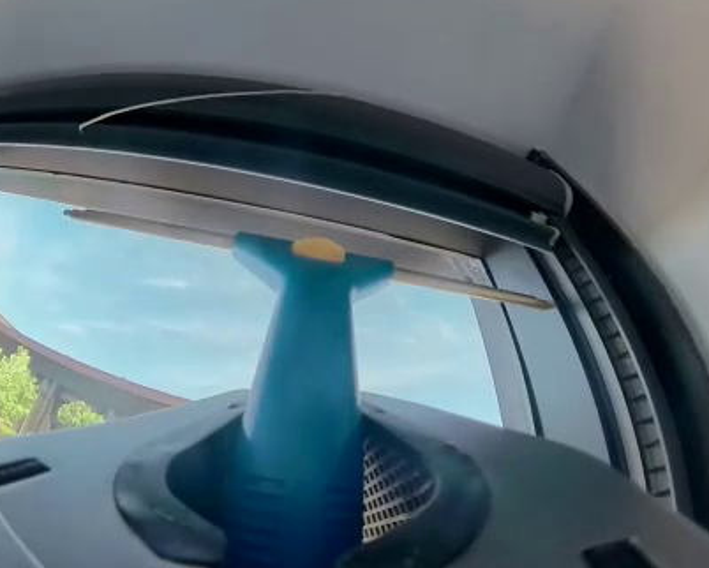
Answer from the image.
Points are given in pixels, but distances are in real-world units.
distance point x=450, y=450 to point x=436, y=25 - 300 mm.
depth of point x=542, y=173 - 215 mm.
distance camera to point x=457, y=44 - 191 mm.
viewer distance to point x=122, y=161 - 170 mm.
deeper object, point x=281, y=297 vs point x=272, y=164 - Point x=272, y=164.
point x=436, y=25 camera depth - 178 mm.
